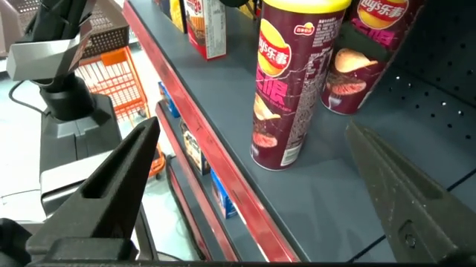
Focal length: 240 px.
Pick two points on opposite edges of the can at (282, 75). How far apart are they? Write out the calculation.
Actual size ≈ 6.4 cm
Opposite edges: (256, 67), (320, 88)
Apparent size = √((320 - 256)² + (88 - 67)²) = 67 px
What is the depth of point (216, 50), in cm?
48.8
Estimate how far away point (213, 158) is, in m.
0.369
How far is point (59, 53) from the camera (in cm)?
38.1
